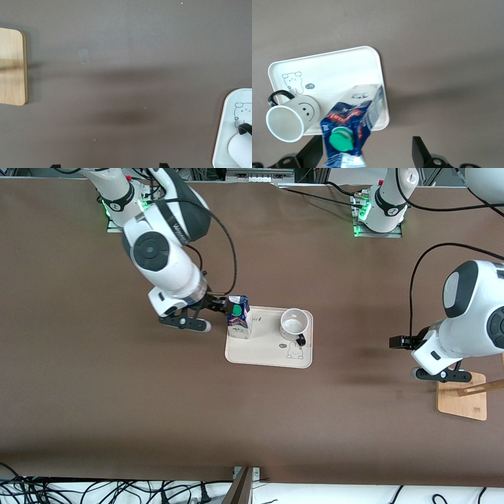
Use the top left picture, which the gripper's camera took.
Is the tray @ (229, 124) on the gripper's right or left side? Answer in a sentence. From the hand's current position, the tray @ (229, 124) is to the right.
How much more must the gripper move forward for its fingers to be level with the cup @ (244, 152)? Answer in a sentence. The gripper's remaining advance to be level with the cup @ (244, 152) is 0.182 meters.
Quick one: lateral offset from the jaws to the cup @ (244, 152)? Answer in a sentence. The left/right gap between the gripper fingers and the cup @ (244, 152) measures 0.271 meters to the right.
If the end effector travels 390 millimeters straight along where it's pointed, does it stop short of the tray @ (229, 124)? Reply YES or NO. NO
